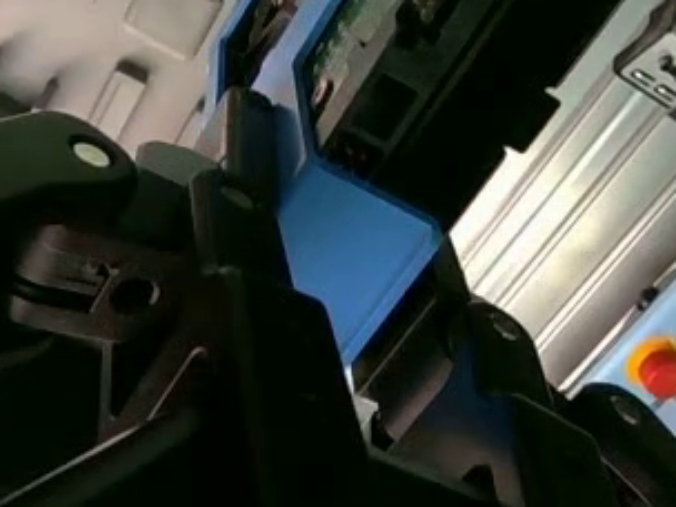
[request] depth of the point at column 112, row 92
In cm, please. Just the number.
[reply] 45.4
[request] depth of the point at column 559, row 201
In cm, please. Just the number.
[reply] 53.6
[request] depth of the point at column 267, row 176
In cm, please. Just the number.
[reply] 13.6
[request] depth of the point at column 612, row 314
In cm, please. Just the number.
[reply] 58.2
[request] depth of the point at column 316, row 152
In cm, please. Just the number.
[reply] 13.5
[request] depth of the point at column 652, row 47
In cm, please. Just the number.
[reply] 35.2
